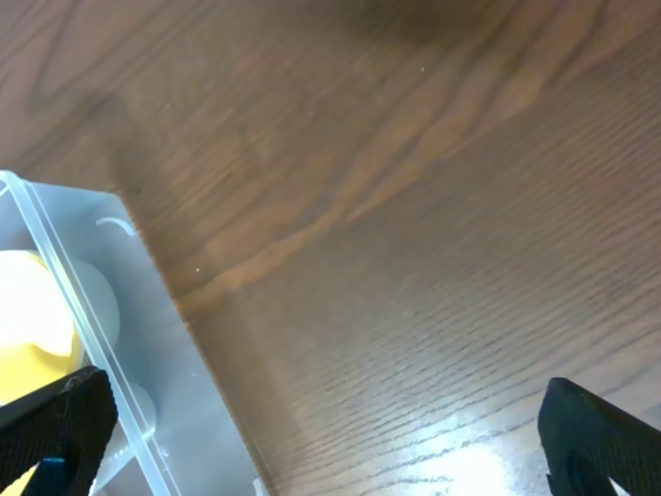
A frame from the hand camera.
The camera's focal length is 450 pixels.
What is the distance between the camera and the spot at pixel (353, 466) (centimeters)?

31.2 cm.

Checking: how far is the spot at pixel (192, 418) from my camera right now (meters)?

The camera is 0.353 m from the spot at pixel (192, 418).

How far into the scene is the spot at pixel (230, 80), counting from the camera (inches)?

12.6 in from the camera.

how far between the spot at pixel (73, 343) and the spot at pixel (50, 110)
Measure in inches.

roughly 8.1 in

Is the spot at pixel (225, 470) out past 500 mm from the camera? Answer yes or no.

No

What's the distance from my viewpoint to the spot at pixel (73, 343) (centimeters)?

31.5 cm from the camera.

